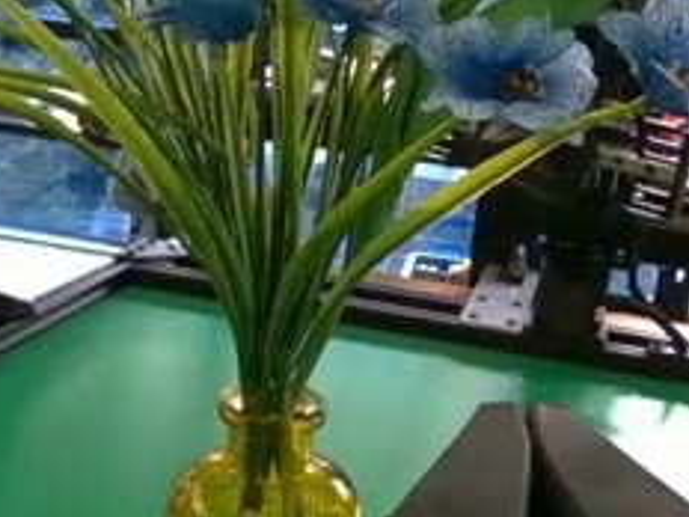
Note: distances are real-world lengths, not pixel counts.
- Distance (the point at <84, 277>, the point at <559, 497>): 75.9 cm
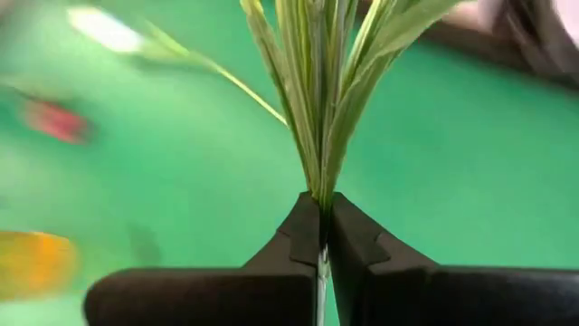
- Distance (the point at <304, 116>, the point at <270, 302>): 7.0 cm
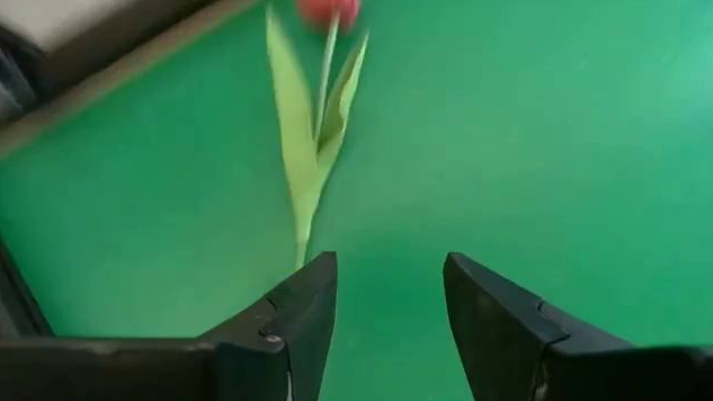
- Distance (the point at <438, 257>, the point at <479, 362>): 13.0 cm
